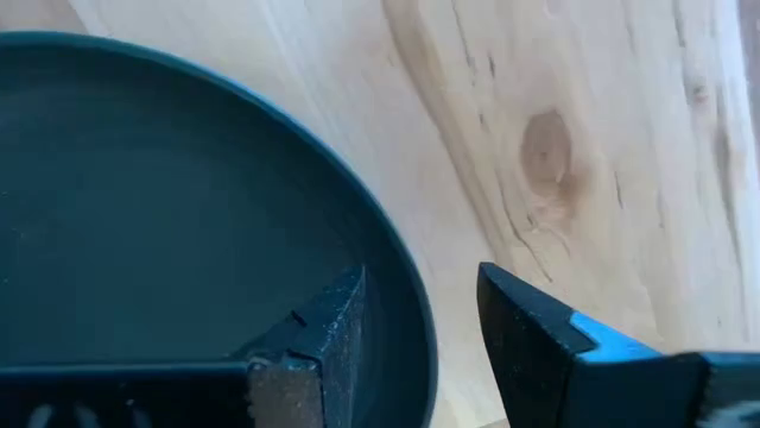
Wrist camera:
To reach the dark grey plate at (x=188, y=215), how far do I go left or right, up or down, forward or back? A rough figure will do. -> left: 8 centimeters, then up: 1 centimeter, then forward: 3 centimeters
